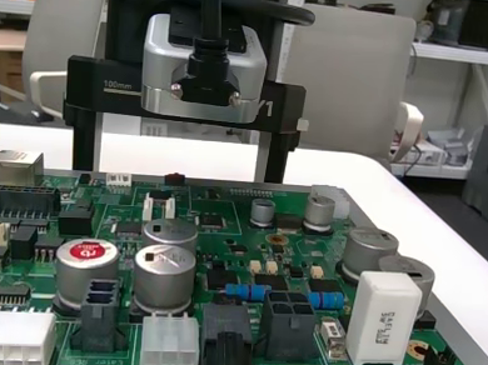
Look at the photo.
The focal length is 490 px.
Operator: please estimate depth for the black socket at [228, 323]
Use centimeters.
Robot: It's 13.0 cm away.
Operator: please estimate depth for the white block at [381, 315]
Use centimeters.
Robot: It's 12.9 cm away.
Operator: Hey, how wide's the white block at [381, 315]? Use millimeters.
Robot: Just about 16 mm.
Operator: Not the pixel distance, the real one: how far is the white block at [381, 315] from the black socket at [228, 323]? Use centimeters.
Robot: About 4.0 cm, straight-line.
